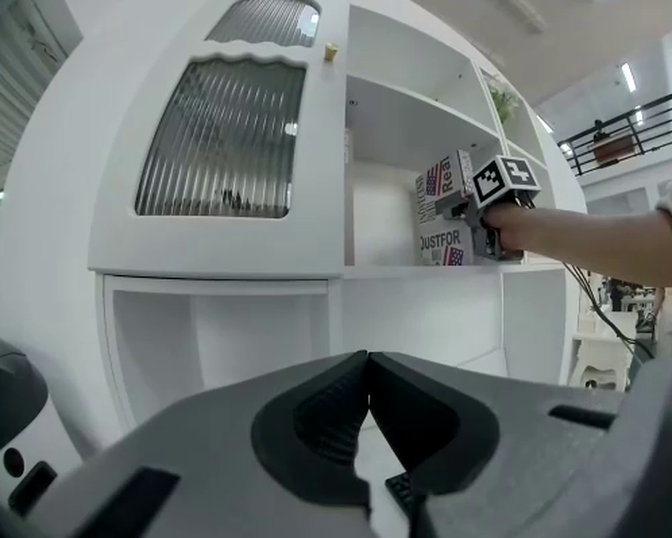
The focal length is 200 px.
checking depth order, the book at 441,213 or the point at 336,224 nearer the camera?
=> the point at 336,224
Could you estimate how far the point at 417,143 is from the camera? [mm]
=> roughly 408 mm
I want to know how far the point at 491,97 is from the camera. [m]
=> roughly 0.371 m
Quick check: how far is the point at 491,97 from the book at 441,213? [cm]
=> roughly 43.1 cm
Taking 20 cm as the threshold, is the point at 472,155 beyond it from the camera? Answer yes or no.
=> yes
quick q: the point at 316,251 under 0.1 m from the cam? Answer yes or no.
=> no
